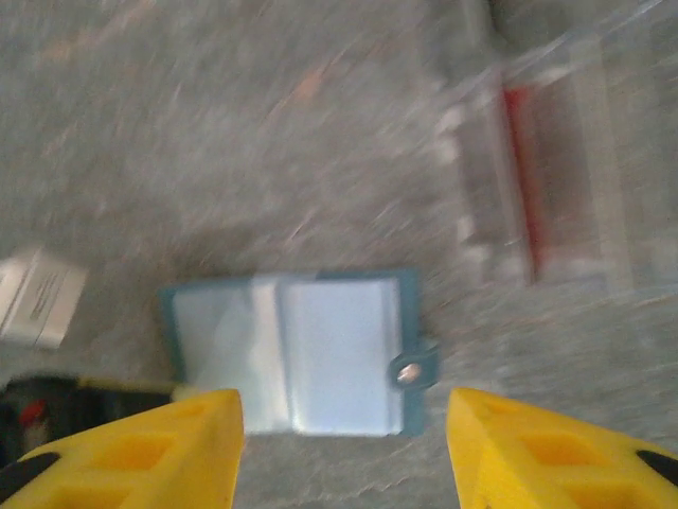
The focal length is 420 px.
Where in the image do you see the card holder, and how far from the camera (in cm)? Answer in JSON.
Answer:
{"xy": [297, 354], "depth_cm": 25.6}

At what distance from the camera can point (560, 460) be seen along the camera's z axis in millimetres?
73

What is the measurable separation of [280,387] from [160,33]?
0.749 ft

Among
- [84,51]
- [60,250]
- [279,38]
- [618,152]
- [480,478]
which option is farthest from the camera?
[60,250]

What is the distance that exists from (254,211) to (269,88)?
7.3 cm

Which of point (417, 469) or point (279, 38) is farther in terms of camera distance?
point (417, 469)

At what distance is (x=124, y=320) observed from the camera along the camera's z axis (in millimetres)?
281

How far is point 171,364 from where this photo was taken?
28.0cm

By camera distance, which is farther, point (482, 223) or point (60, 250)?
point (60, 250)

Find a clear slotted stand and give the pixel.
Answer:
(551, 180)

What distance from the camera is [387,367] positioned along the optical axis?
0.246 meters

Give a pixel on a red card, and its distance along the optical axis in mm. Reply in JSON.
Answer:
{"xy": [521, 180], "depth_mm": 226}

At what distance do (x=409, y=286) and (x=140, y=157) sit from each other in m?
0.187

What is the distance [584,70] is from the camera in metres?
0.212

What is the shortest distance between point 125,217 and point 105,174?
0.031 metres

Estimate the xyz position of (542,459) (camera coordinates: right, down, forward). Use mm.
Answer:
(35, 37, 73)

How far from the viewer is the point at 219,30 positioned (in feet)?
0.792

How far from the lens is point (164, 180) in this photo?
26.1 centimetres

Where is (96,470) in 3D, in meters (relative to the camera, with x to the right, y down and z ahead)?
(-0.037, 0.033, 0.061)

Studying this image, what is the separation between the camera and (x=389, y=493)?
267 mm
